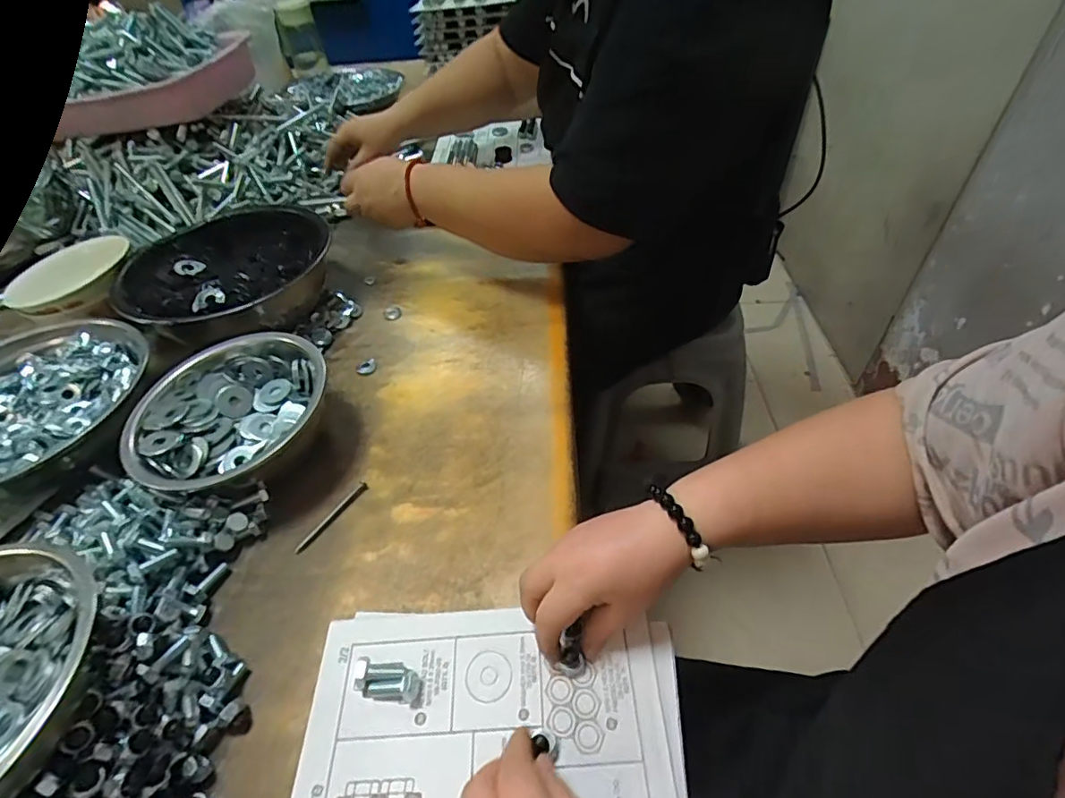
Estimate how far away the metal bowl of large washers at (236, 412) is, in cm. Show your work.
Endpoints: (119, 442), (324, 392)
Actual span: about 19.3 cm
Span in the image = sqrt((324 - 119)^2 + (442 - 392)^2) = 211 px
Focal length: about 530 px
Depth = focal length * actual span / span in the image = 530 * 19.3 / 211 = 48.5 cm
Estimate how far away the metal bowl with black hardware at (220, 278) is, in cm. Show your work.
Endpoints: (110, 298), (328, 250)
Actual span: about 26.8 cm
Span in the image = sqrt((328 - 110)^2 + (298 - 250)^2) = 223 px
Depth = focal length * actual span / span in the image = 530 * 26.8 / 223 = 63.7 cm
